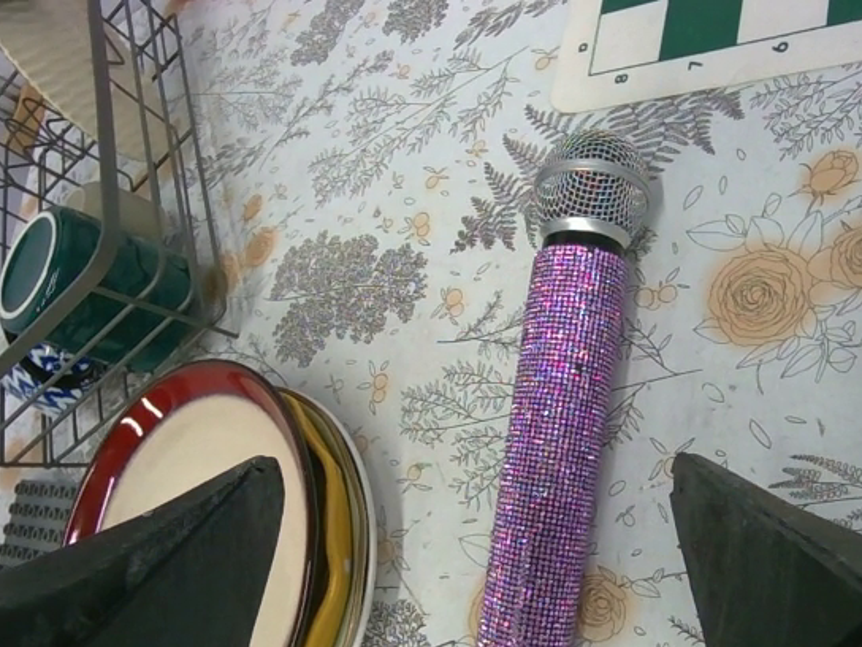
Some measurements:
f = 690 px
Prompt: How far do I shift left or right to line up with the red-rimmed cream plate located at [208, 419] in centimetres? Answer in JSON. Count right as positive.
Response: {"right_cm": -14.3}

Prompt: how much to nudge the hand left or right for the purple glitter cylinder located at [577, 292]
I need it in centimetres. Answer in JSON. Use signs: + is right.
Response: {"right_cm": 4.0}

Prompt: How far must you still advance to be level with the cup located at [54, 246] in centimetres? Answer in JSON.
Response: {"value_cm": 22.9}

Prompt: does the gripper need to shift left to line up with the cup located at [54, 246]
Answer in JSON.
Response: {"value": true}

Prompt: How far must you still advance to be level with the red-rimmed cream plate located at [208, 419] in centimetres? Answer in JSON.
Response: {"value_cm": 13.8}

